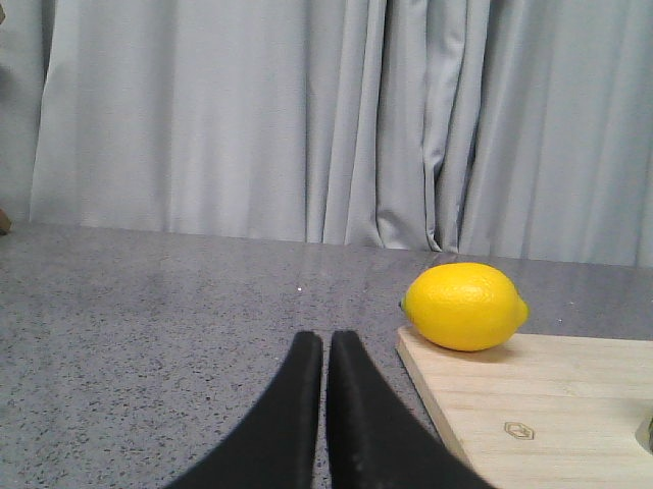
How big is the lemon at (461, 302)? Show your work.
Real span ~ 7.2 cm
Edge pixels: (429, 270), (501, 342)
Apparent span = sqrt((501 - 429)**2 + (342 - 270)**2) = 102 px
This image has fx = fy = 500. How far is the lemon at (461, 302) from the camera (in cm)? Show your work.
Distance from the camera = focal length * real span / apparent span = 500 * 7.2 / 102 = 35.3 cm
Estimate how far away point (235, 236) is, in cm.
71.4
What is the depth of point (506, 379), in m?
0.348
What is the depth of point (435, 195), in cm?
72.8
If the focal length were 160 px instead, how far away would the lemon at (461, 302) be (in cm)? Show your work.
Distance from the camera = focal length * real span / apparent span = 160 * 7.2 / 102 = 11.3 cm
